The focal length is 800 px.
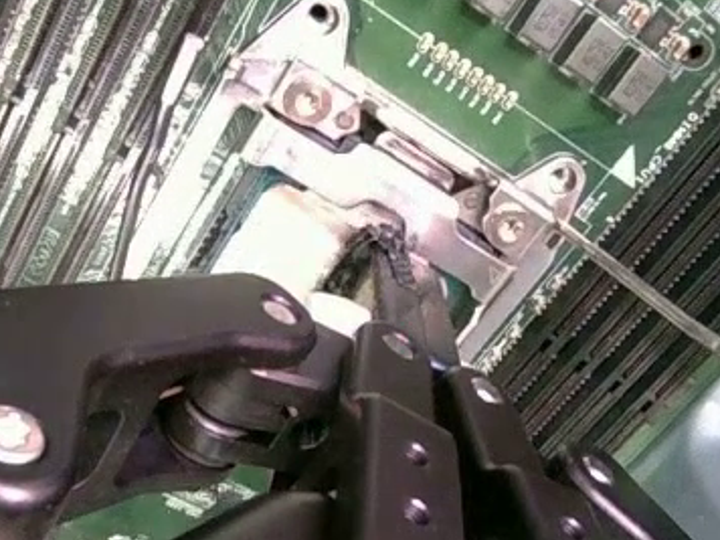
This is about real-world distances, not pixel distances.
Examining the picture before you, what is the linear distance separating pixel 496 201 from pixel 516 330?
0.033m

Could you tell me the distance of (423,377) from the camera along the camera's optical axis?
12.1cm

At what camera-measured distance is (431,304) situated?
153 millimetres

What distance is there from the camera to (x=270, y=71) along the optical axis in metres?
0.149

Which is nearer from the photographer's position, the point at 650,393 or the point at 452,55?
the point at 452,55

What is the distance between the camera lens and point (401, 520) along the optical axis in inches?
3.18

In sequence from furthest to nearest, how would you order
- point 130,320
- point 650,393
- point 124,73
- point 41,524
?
point 650,393, point 124,73, point 130,320, point 41,524

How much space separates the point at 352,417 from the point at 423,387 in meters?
0.019

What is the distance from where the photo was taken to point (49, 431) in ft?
0.237

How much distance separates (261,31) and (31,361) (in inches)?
3.39

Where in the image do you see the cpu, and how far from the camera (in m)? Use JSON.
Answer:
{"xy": [267, 243], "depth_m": 0.156}

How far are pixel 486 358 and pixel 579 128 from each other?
53 millimetres

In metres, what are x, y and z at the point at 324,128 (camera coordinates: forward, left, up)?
(0.153, 0.007, 0.026)

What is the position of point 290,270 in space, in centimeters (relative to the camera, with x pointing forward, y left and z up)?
(15.9, 1.4, 0.0)

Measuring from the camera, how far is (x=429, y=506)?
0.086m

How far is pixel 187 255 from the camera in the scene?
0.534 feet

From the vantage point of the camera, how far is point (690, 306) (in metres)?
0.174

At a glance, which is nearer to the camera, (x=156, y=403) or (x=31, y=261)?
(x=156, y=403)
